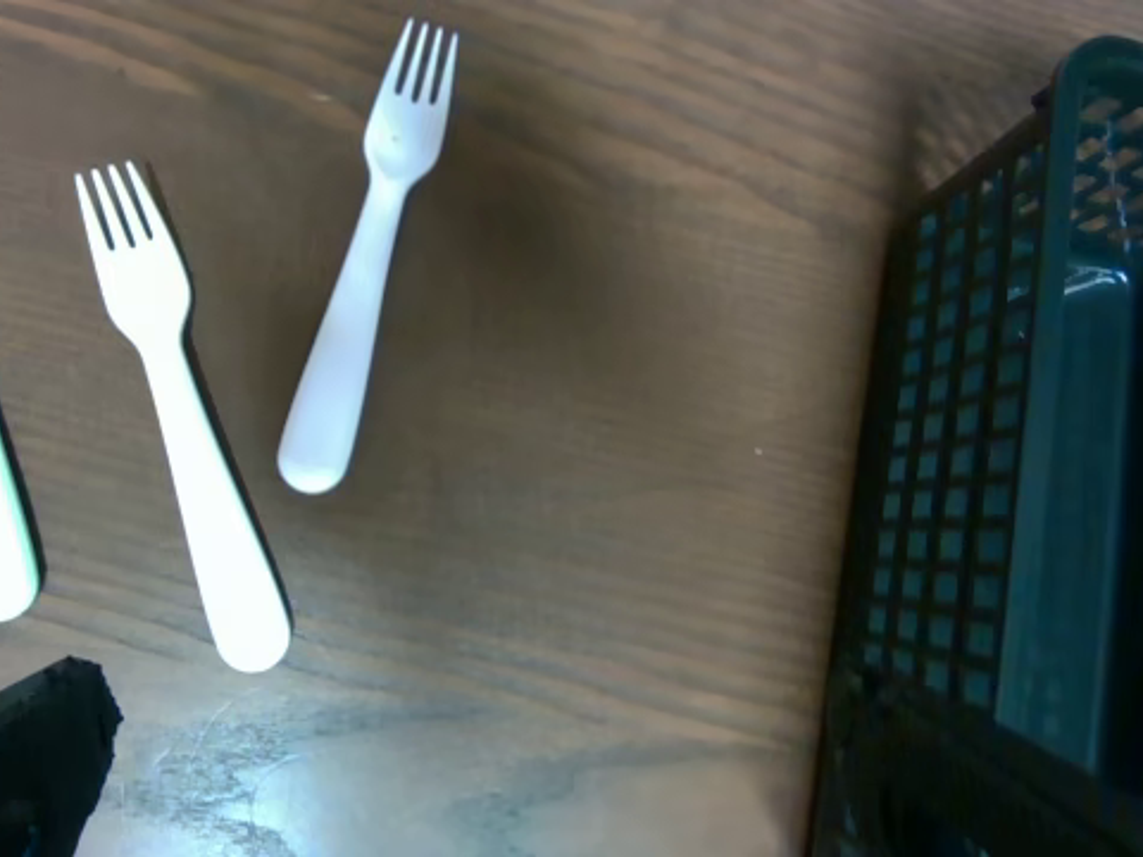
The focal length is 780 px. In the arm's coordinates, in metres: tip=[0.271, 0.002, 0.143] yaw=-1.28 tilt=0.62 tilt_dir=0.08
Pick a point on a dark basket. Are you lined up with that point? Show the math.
Dark basket: at (1082, 546)
Spot straight below the gripper: (388, 604)
Error right in the picture ~ 0.249 m
Error up in the picture ~ 0.020 m
Picture right, in the arm's axes = (cos(yaw), sin(yaw)) = (cos(-1.28), sin(-1.28)) = (0.287, -0.958)
Picture up, in the arm's axes = (-sin(yaw), cos(yaw)) = (0.958, 0.287)
Move = error right * picture right + error up * picture up = 0.249 * (0.287, -0.958) + 0.020 * (0.958, 0.287) = (0.091, -0.233) m
Target = tip + move = (0.271, 0.002) + (0.091, -0.233) = (0.362, -0.231) m
Distance to move = sqrt(0.091**2 + (-0.233)**2) = 0.250 m
Lined up (within 0.02 m)? 0.250 >= 0.02, so no
